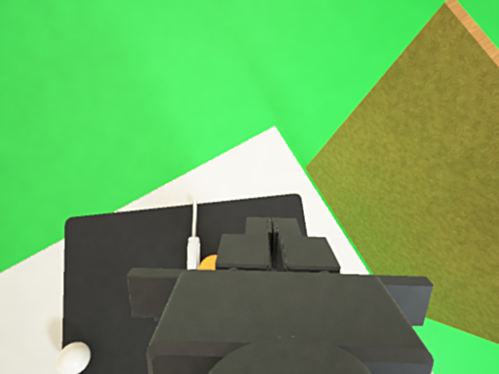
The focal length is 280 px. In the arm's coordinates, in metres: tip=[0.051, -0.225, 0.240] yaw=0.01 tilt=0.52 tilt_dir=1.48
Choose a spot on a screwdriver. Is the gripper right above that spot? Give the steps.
Screwdriver: pixel (193, 243)
Going straight down, the gripper lands at: (248, 243)
Offset right in the image: about -0.086 m
Offset up in the image: about -0.003 m
Image right, in the arm's axes = (cos(yaw), sin(yaw)) = (cos(0.01), sin(0.01)) = (1.000, 0.010)
Image up, in the arm's axes = (-sin(yaw), cos(yaw)) = (-0.010, 1.000)
Move = offset right * image right + offset up * image up = -0.086 * (1.000, 0.010) + (-0.003) * (-0.010, 1.000) = (-0.086, -0.004) m
Target = tip + move = (0.051, -0.225) + (-0.086, -0.004) = (-0.035, -0.229) m
Length of the move = sqrt((-0.086)^2 + (-0.004)^2) = 0.086 m
Lined up (within 0.02 m)? 0.086 >= 0.02, so no
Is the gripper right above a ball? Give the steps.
Ball: pixel (73, 358)
Going straight down, the gripper lands at: (248, 243)
Offset right in the image: about -0.232 m
Offset up in the image: about -0.158 m
Image right, in the arm's axes = (cos(yaw), sin(yaw)) = (cos(0.01), sin(0.01)) = (1.000, 0.010)
Image up, in the arm's axes = (-sin(yaw), cos(yaw)) = (-0.010, 1.000)
Move = offset right * image right + offset up * image up = -0.232 * (1.000, 0.010) + (-0.158) * (-0.010, 1.000) = (-0.230, -0.160) m
Target = tip + move = (0.051, -0.225) + (-0.230, -0.160) = (-0.179, -0.385) m
Length of the move = sqrt((-0.230)^2 + (-0.160)^2) = 0.280 m
Lined up (within 0.02 m)? 0.280 >= 0.02, so no
